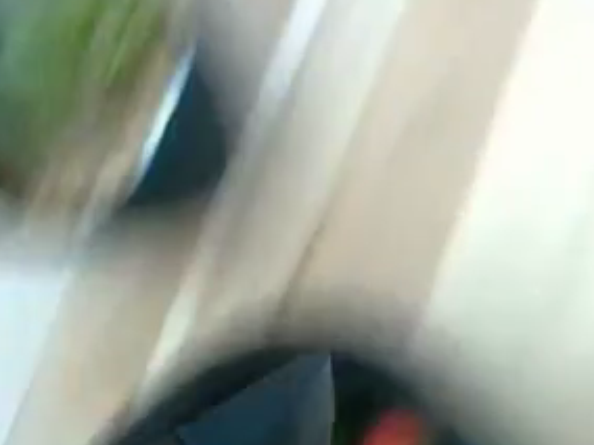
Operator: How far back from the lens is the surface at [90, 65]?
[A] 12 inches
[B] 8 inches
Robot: [B] 8 inches
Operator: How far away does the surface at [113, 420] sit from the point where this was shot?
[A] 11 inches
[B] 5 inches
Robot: [A] 11 inches
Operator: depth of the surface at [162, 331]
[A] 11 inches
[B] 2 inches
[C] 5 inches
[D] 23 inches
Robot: [A] 11 inches
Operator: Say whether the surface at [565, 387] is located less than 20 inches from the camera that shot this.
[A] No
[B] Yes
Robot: [B] Yes
